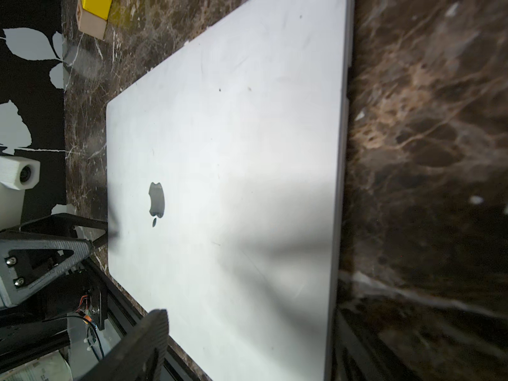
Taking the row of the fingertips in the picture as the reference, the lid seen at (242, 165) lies above it.
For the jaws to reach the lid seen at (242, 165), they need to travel 4 millimeters to the left, 48 millimeters up and 52 millimeters forward.
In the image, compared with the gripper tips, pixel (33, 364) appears lower.
